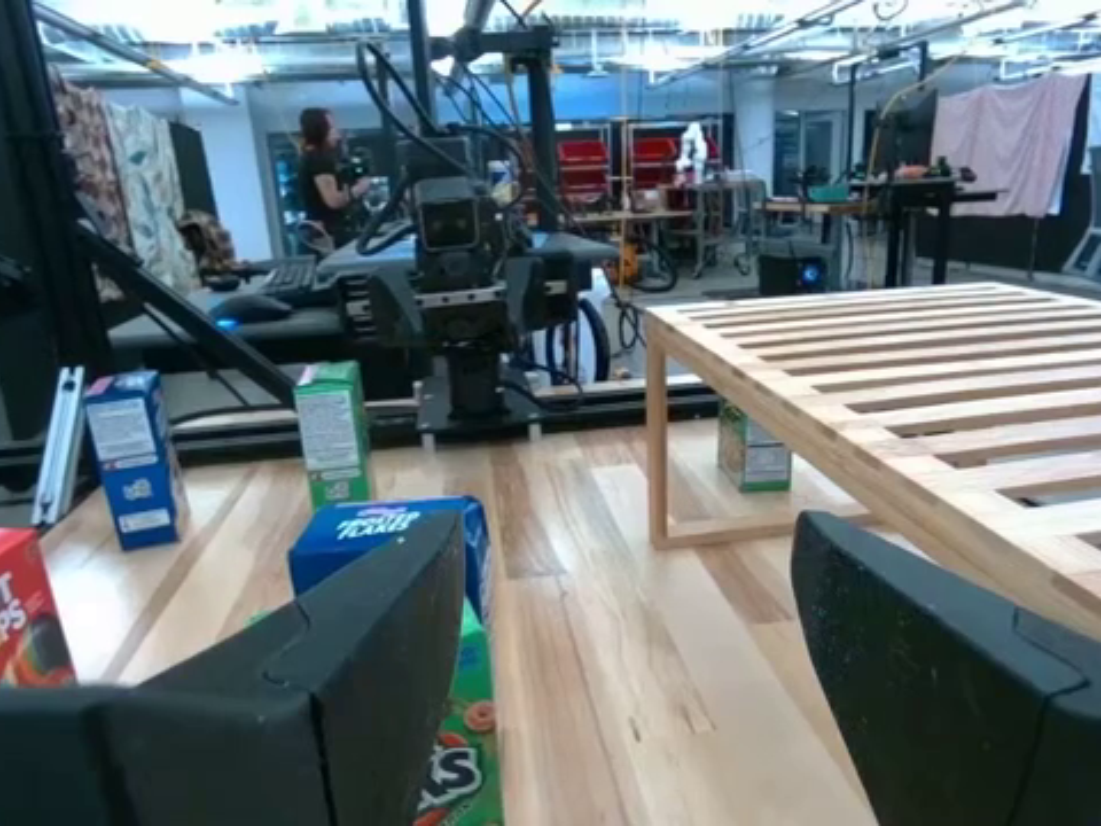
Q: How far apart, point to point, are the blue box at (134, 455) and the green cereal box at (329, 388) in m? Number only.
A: 0.156
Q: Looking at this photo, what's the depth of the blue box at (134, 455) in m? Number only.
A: 0.550
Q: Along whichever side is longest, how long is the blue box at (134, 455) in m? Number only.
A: 0.130
